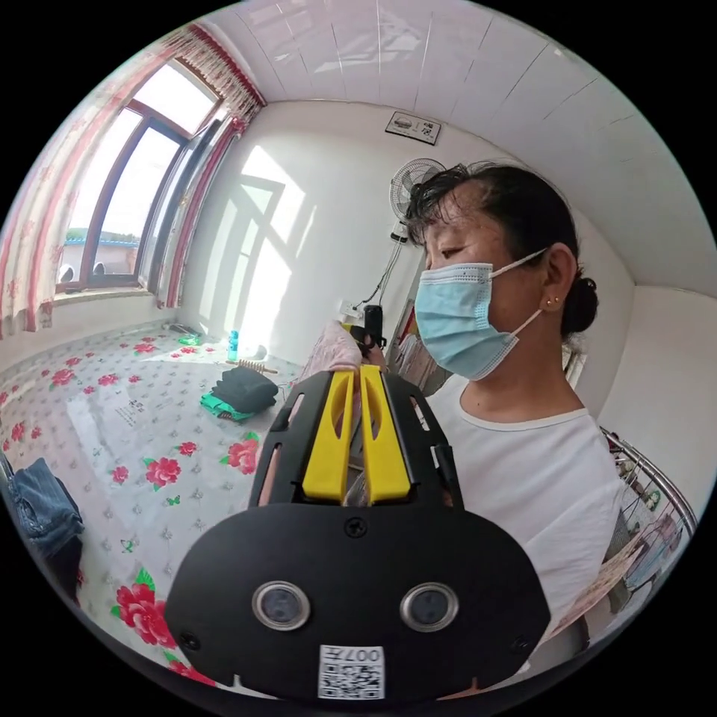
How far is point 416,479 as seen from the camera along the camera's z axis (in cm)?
6.4

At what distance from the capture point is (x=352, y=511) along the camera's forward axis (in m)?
0.050

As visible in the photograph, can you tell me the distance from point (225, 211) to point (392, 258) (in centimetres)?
191.4

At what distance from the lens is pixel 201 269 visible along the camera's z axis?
185.2 cm

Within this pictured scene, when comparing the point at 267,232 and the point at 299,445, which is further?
the point at 267,232

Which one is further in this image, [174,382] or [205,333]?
[205,333]

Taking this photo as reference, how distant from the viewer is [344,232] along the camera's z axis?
5.641 feet

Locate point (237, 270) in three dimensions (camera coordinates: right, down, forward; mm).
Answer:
(-1330, -989, 1862)

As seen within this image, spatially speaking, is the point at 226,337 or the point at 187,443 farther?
the point at 226,337

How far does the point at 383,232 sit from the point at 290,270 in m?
0.949

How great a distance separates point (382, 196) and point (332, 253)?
2.430 ft

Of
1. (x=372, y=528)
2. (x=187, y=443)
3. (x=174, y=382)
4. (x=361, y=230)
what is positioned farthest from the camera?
(x=361, y=230)

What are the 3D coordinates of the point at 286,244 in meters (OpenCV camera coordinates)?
(-0.740, -1.159, 1.768)

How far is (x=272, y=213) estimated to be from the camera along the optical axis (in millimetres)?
1663

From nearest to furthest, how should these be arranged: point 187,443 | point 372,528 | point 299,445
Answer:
point 372,528 < point 299,445 < point 187,443

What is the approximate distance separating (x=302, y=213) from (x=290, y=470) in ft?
7.384

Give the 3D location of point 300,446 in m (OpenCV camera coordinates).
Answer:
(-0.023, 0.030, 0.073)

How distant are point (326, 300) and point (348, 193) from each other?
108.2cm

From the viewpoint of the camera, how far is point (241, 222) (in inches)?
66.45

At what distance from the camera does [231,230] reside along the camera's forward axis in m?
1.713

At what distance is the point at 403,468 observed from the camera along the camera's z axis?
0.068 metres

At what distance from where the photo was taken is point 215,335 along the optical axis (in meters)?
2.102

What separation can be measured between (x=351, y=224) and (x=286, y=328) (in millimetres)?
1198
